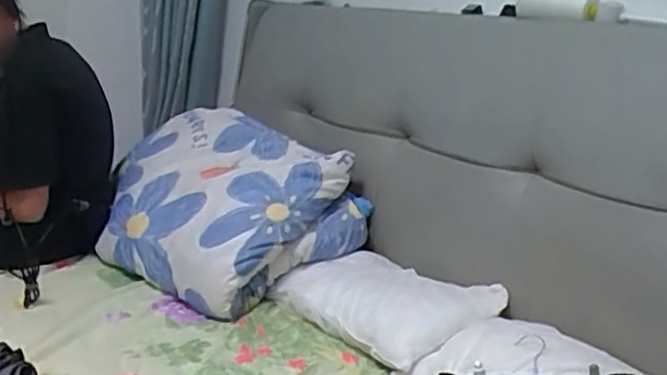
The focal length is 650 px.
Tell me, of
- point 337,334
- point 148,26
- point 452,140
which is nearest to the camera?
point 337,334

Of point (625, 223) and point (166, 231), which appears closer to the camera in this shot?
point (625, 223)

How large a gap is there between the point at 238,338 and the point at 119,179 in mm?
599

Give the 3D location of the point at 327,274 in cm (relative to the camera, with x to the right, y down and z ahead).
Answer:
(-1.3, 18.3, 136.8)

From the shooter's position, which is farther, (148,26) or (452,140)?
(148,26)

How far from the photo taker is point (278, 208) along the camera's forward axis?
136.9cm

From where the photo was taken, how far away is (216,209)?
1.381 m

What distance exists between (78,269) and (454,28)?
103.3cm

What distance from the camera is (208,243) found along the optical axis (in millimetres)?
1339

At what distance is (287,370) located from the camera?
1172mm

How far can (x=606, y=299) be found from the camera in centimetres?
118.6

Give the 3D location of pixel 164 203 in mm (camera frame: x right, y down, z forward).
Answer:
(-375, 35, 1448)

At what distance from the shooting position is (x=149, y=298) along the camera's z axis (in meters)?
1.418

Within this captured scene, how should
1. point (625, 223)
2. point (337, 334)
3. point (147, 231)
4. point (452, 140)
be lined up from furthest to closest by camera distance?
1. point (452, 140)
2. point (147, 231)
3. point (337, 334)
4. point (625, 223)

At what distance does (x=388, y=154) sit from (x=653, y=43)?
1.945 ft

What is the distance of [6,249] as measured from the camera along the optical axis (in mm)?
1379

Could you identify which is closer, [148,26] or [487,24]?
[487,24]

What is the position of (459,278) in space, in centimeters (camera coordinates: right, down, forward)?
(26.2, 18.8, 135.6)

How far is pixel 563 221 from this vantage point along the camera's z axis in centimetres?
121.5

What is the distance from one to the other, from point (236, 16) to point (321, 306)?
117.7cm

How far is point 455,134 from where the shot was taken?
158.9 cm

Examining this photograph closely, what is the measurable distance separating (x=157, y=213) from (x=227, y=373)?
0.436 metres

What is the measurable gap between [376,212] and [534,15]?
54.0 cm
